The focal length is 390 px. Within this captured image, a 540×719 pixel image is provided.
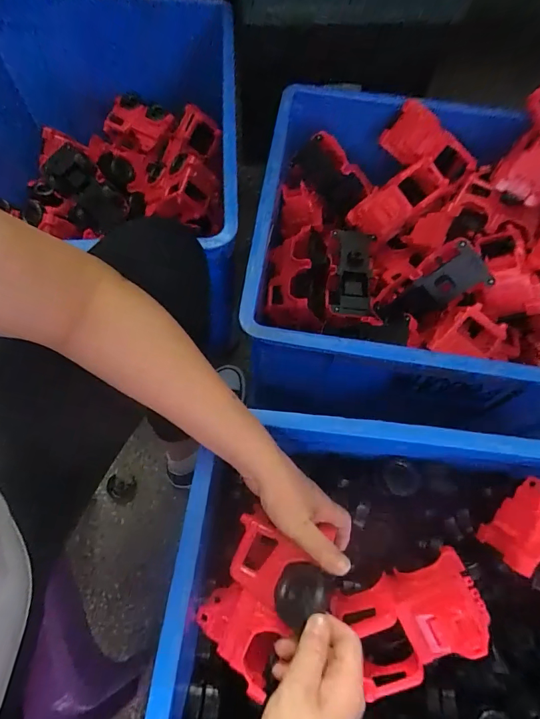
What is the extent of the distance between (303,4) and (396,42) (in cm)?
25.3

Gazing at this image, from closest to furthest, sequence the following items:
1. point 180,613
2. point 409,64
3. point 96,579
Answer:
1. point 180,613
2. point 96,579
3. point 409,64

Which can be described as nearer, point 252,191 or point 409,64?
point 409,64

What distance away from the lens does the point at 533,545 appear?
0.373 metres

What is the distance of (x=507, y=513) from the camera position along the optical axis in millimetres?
416

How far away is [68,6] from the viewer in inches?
30.47

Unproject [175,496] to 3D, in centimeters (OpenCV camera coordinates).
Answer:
(-17.0, 24.8, 70.7)

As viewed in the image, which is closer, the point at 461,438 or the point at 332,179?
the point at 461,438

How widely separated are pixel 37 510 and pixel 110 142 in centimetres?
83.0

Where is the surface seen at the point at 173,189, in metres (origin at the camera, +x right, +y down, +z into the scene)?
(-0.184, -0.326, 0.749)

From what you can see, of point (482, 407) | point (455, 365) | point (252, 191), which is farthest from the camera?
point (252, 191)

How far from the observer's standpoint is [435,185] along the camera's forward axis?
24.34 inches

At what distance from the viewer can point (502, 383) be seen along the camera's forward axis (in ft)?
1.617

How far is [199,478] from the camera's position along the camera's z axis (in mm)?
366

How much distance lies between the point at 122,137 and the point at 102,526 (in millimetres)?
838

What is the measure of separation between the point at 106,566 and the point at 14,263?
586 millimetres

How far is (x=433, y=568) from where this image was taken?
40.5 cm

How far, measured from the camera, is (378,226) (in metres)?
0.635

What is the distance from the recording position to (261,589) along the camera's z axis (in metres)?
0.358

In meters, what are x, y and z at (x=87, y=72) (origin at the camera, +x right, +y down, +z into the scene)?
(-0.419, -0.661, 0.897)

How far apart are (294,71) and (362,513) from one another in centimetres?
104.0

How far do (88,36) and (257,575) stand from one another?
42.14 inches

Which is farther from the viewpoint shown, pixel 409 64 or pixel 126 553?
pixel 409 64
